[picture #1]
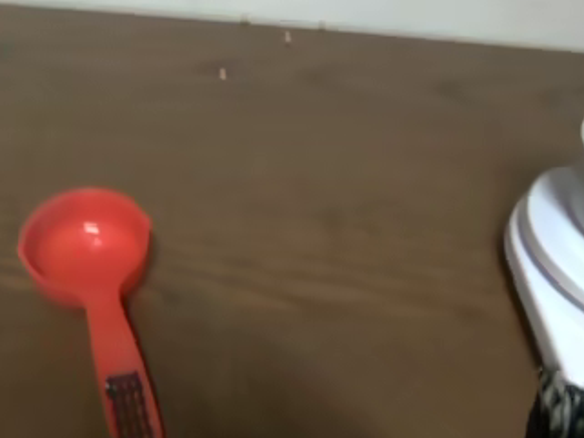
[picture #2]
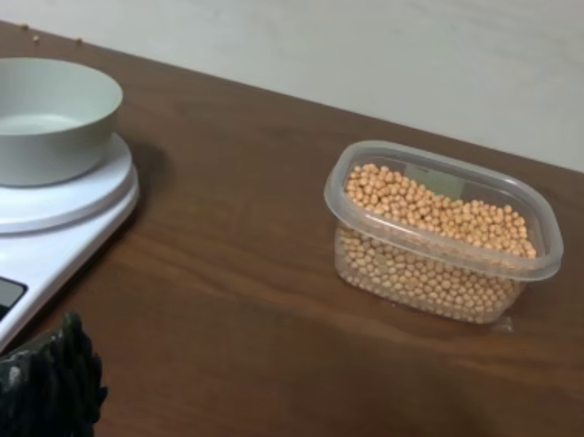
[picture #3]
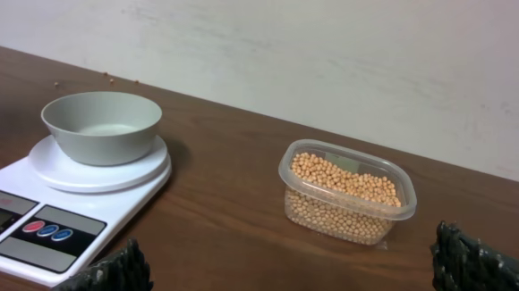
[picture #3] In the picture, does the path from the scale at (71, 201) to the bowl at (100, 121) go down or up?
up

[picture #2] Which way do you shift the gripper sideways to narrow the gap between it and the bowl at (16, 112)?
left

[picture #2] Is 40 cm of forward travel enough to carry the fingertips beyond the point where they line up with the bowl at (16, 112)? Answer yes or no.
Yes.

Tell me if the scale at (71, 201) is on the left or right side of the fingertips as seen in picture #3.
left

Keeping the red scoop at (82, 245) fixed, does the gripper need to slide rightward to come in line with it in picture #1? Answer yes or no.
No.

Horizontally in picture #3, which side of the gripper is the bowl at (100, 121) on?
left

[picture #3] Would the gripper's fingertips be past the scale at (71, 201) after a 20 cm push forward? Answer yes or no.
Yes.

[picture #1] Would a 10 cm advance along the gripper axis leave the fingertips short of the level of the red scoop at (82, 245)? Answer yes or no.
Yes.

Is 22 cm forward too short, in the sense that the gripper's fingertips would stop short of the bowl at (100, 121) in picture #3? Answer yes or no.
Yes.

